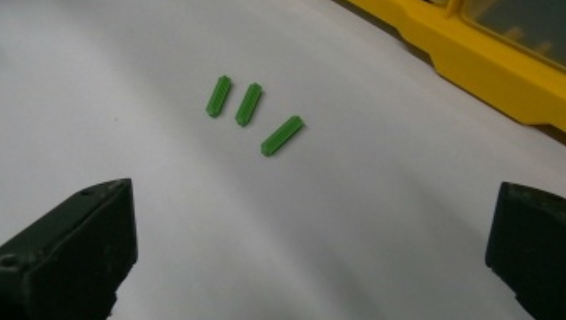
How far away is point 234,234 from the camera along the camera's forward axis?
0.494 feet

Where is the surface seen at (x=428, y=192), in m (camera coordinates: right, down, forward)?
(0.062, 0.014, 0.158)

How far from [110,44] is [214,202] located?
0.455 feet

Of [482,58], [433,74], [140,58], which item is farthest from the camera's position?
[140,58]

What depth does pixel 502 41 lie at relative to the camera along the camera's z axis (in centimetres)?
17.3

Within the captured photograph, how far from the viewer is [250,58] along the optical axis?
212 millimetres

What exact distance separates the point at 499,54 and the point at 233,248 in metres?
0.15

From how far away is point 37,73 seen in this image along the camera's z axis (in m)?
0.22

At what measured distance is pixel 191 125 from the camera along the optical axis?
18.6cm

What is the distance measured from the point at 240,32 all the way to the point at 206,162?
3.81 inches

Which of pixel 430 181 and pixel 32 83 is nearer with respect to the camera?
pixel 430 181

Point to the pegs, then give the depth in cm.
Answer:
[250, 105], 18.8 cm

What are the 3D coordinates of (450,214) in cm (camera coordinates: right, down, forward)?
(6.9, 2.3, 15.2)

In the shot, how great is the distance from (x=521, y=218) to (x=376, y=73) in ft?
0.44

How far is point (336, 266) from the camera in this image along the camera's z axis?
141 millimetres

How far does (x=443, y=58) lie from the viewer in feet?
0.62

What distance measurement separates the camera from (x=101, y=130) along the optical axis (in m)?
0.19

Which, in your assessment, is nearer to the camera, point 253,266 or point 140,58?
point 253,266
